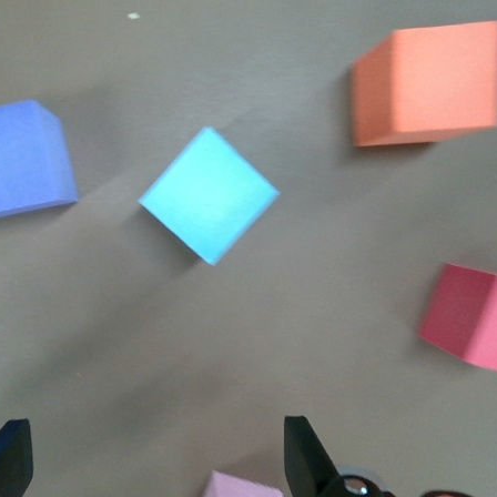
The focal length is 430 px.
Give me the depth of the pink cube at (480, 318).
About 28.2 cm.
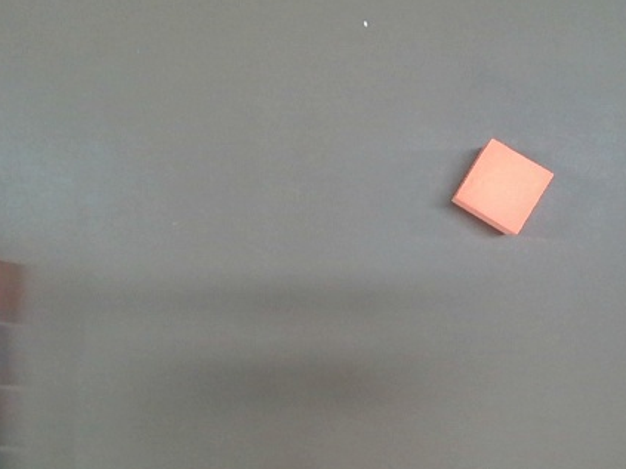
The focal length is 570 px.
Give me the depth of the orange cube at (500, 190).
About 48.5 cm.
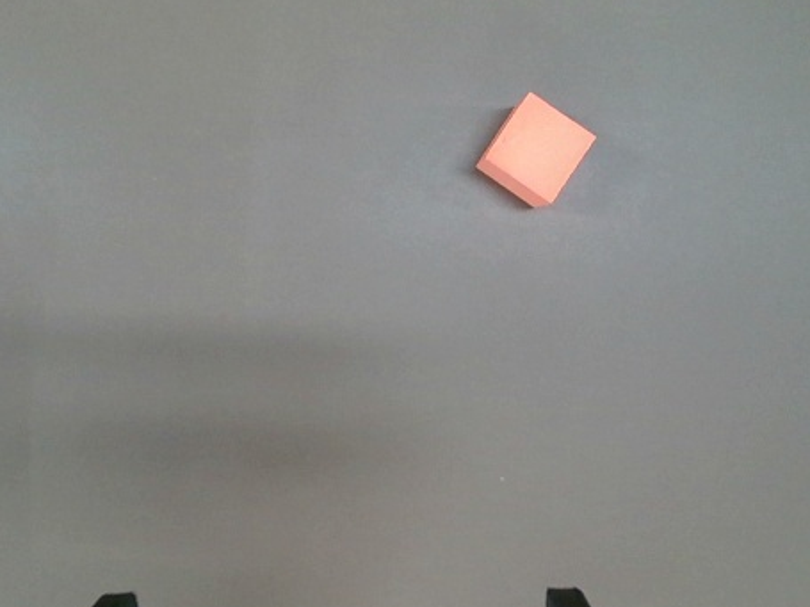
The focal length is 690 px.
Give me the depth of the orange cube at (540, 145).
About 51.7 cm.
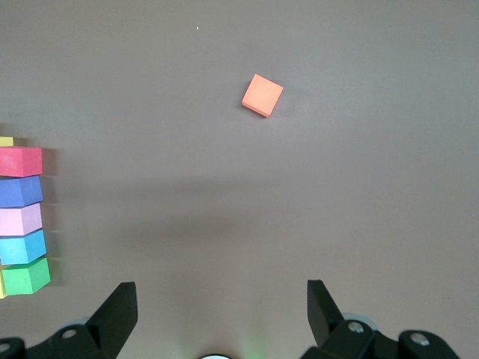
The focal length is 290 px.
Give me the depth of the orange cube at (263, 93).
About 56.7 cm.
